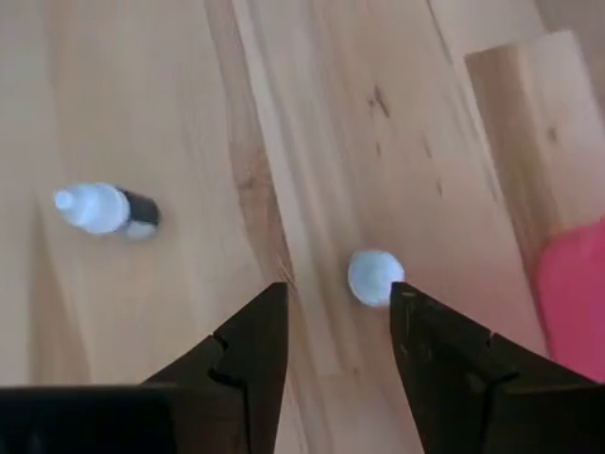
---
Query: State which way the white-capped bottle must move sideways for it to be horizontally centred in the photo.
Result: right
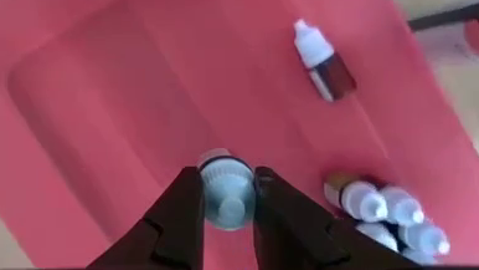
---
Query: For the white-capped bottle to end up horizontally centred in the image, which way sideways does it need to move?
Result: left
